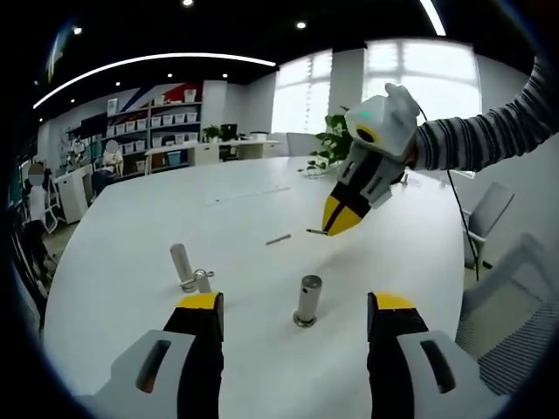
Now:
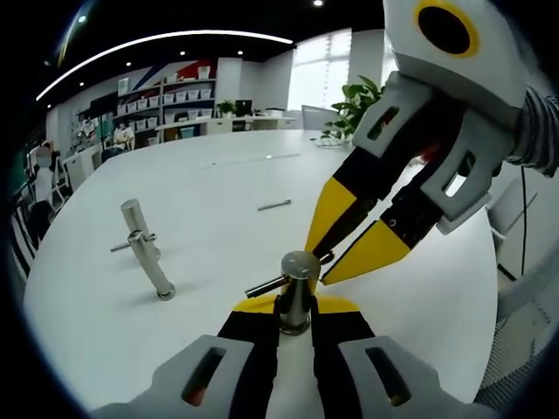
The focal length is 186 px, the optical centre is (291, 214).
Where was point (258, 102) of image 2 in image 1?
[242, 126]
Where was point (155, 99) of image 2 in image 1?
[142, 122]
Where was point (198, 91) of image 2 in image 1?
[185, 114]
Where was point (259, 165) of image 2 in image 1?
[258, 201]
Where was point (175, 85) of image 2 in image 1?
[163, 107]
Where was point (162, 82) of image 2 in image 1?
[150, 104]
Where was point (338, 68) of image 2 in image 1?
[320, 90]
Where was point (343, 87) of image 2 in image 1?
[326, 118]
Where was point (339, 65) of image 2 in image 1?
[320, 86]
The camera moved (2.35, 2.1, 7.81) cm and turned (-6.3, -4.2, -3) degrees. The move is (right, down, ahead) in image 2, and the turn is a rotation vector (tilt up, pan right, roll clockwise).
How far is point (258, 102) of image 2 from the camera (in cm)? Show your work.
Same point in image 1: (242, 126)
Lens distortion: too large to triangulate
Estimated depth ≈ 482.4 cm
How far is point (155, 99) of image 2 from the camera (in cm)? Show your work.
Same point in image 1: (142, 122)
Lens distortion: too large to triangulate
Estimated depth ≈ 305.8 cm
